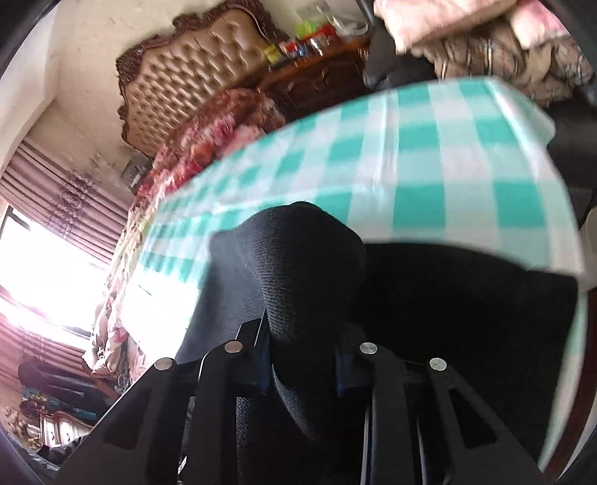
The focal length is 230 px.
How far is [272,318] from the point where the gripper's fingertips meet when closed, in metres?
0.039

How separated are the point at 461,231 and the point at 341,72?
0.943 m

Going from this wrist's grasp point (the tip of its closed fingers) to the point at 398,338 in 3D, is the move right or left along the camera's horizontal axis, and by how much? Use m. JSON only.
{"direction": "right", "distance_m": 0.073}

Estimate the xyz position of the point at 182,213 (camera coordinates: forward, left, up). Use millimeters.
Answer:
(666, 379, 108)

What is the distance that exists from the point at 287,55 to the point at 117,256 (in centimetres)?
173.4

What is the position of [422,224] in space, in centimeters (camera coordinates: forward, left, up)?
(20.8, -12.3, 2.3)

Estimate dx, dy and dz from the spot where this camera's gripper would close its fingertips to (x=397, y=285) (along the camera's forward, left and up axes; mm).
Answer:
(40, -76, 6)

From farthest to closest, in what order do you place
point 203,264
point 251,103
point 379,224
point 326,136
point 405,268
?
point 251,103 > point 203,264 > point 326,136 > point 379,224 > point 405,268

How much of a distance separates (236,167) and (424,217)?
473mm

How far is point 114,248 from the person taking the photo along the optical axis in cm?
212.2

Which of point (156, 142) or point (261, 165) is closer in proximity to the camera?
point (261, 165)

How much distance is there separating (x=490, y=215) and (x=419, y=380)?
0.190m

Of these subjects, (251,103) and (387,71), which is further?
(251,103)

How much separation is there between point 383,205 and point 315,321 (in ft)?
0.647

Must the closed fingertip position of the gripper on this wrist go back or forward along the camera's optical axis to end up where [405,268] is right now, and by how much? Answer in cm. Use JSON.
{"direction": "forward", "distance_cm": 4.3}

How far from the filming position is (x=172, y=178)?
3.379ft

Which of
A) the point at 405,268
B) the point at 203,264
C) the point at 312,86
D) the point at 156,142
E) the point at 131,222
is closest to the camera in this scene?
the point at 405,268

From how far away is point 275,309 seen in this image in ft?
0.305

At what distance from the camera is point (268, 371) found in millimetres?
75

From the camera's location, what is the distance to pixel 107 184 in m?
2.022

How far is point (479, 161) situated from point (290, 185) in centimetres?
28.4

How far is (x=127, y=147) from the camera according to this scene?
6.578 feet

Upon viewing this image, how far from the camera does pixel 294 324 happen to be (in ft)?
0.288

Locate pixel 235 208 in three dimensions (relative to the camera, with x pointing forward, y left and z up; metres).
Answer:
(0.449, 0.130, 0.079)

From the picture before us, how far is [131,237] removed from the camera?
1196 millimetres

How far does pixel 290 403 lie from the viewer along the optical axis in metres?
0.079
